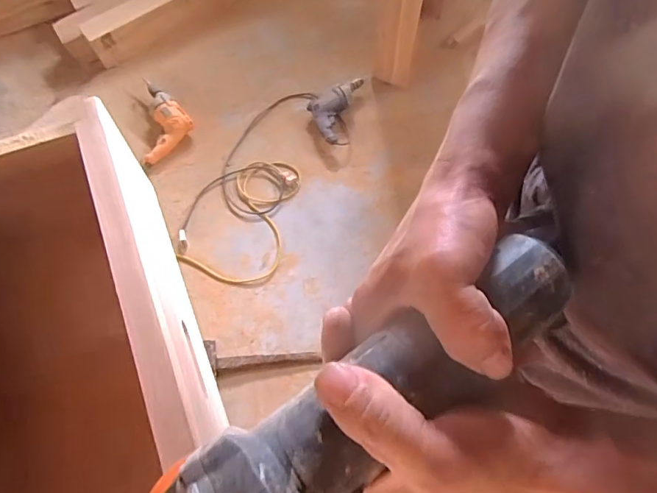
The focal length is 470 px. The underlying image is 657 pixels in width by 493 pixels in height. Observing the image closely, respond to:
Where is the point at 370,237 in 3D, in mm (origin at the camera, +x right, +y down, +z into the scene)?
(131, -28, 1439)

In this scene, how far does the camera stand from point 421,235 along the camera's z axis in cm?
22.9

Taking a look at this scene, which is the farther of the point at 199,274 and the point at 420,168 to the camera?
the point at 420,168

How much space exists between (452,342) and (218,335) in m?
1.156

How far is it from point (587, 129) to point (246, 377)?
1157 mm

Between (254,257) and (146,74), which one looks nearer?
(254,257)

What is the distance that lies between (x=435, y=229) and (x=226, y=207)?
1306 mm

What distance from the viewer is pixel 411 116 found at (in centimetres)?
162.3

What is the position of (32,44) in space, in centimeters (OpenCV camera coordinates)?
(-117.9, -80.6, 188.4)

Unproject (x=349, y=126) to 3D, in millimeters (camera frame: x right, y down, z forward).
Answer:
(71, -412, 1591)

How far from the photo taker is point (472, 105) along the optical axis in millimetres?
268

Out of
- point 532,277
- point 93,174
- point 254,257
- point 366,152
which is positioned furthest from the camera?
point 366,152

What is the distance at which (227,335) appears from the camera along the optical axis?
1.291m

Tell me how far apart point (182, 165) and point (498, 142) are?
1.416 m

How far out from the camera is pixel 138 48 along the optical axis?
171.6 cm

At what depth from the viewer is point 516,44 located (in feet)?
0.908

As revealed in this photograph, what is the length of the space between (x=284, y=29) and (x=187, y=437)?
193.9cm

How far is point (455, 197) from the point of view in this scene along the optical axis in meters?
0.238

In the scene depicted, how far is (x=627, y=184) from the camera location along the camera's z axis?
213 millimetres

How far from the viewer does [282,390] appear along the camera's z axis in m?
1.251

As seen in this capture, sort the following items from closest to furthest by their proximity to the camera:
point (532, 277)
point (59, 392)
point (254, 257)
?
1. point (532, 277)
2. point (59, 392)
3. point (254, 257)

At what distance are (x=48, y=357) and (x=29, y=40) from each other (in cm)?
189.9

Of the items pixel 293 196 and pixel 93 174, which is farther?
pixel 293 196
